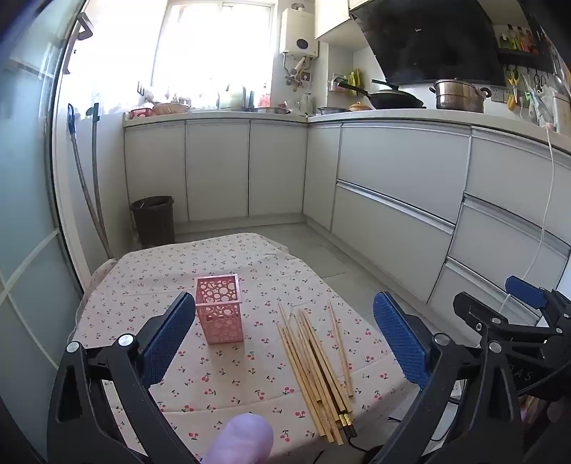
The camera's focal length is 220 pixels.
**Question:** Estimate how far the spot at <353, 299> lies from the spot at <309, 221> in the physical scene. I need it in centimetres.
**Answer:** Approx. 81 centimetres.

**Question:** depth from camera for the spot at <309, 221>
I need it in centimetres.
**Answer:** Approx. 159 centimetres.

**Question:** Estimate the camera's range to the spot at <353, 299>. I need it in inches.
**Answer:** Approx. 34 inches.

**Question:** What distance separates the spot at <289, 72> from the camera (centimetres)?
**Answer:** Approx. 161 centimetres.

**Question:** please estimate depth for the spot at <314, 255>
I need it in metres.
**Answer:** Approx. 1.21 metres.

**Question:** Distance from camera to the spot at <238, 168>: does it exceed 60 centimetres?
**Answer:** Yes.

